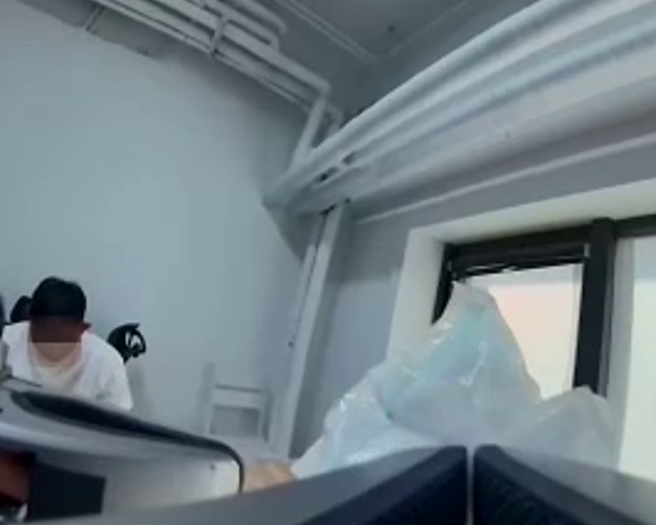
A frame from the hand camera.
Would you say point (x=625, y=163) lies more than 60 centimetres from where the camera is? Yep.
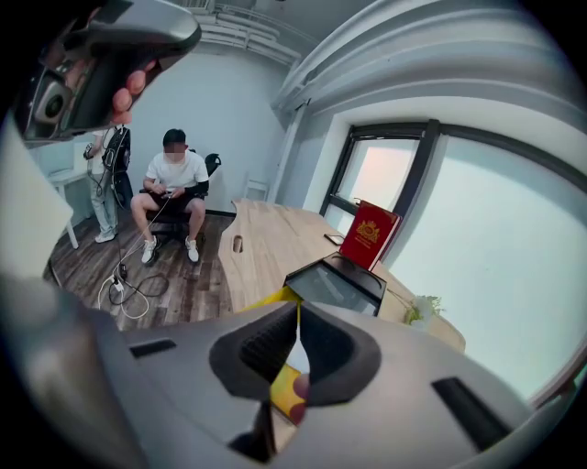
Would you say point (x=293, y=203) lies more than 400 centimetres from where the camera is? Nope.
